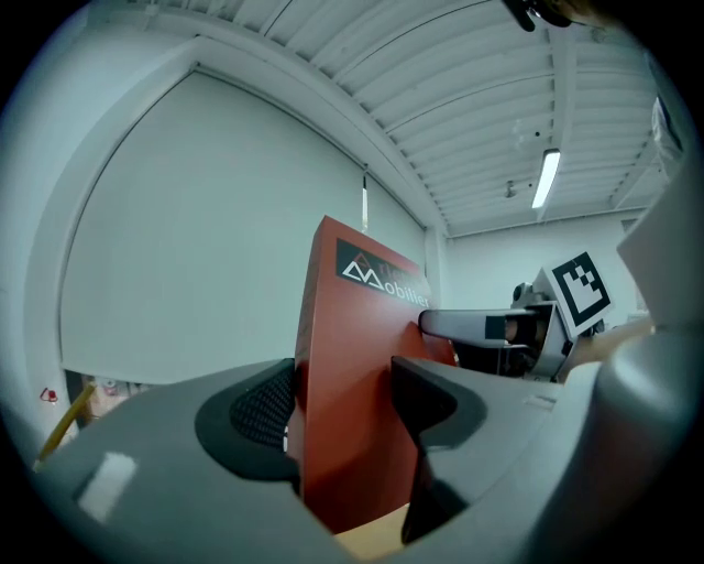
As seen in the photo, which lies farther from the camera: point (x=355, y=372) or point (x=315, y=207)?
point (x=315, y=207)
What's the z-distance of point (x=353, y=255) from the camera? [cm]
13.1
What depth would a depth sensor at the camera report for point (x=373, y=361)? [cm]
9.7
